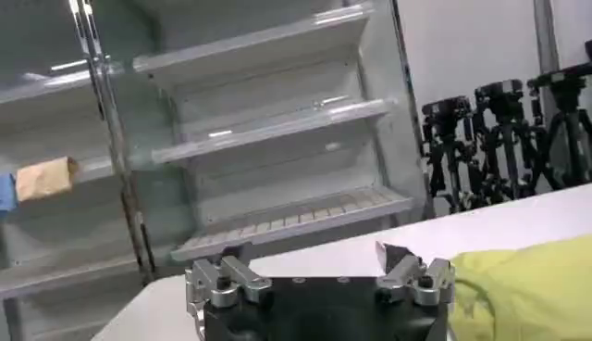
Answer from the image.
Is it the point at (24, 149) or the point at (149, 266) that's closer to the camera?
The point at (149, 266).
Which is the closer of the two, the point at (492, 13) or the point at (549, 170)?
The point at (549, 170).
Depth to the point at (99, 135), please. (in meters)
1.42 m.
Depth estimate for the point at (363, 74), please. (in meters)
1.44 m.
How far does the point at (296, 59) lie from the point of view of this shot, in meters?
1.47 m.
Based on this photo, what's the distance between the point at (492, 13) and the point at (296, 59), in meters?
1.13 m.
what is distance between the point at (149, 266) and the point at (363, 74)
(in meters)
1.20 m.
